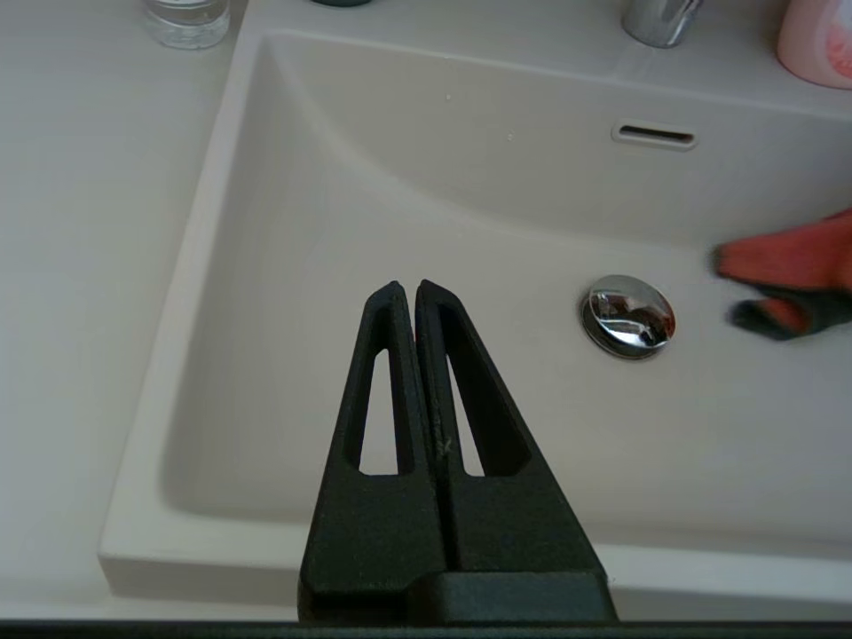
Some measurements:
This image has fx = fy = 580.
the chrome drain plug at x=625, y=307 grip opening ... 6.9 cm
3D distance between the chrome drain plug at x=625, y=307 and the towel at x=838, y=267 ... 15.9 cm
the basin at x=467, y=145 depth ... 44.2 cm
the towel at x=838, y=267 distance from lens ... 42.7 cm
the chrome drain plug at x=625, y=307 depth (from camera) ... 44.0 cm
